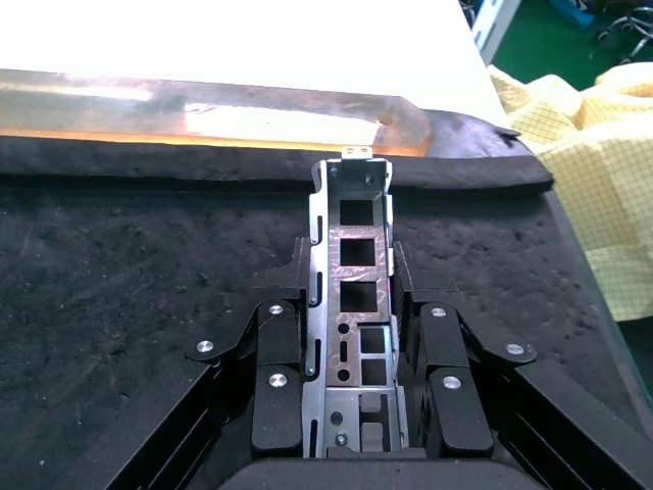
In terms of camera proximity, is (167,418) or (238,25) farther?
(238,25)

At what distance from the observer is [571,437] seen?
0.08 m

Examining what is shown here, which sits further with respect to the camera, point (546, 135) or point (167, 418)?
point (546, 135)

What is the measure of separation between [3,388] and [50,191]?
0.08m

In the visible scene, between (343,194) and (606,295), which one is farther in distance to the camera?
(606,295)

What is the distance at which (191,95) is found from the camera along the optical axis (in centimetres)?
23.3

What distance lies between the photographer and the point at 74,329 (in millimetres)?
158

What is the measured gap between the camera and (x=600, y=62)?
79.56 inches

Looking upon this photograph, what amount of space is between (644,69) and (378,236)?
0.45 m

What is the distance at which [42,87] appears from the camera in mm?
215

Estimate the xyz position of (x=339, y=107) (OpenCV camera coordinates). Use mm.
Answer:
(7, -75, 244)

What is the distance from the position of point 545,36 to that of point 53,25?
2.31m

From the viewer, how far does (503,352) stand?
0.10 meters

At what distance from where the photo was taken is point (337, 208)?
0.494ft

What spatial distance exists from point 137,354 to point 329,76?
0.739ft

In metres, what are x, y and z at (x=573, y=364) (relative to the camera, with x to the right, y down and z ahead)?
(0.106, 0.051, 0.188)

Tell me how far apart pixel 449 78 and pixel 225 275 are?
0.799ft

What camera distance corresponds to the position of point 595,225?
1.020 ft

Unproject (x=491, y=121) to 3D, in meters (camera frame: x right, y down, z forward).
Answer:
(0.116, -0.087, 0.313)

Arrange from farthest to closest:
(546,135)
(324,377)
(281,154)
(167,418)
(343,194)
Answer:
1. (546,135)
2. (281,154)
3. (343,194)
4. (324,377)
5. (167,418)

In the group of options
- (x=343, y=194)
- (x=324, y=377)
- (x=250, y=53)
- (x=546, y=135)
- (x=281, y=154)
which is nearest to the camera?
(x=324, y=377)

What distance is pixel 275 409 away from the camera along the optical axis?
0.259 ft

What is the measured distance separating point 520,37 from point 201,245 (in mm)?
2265
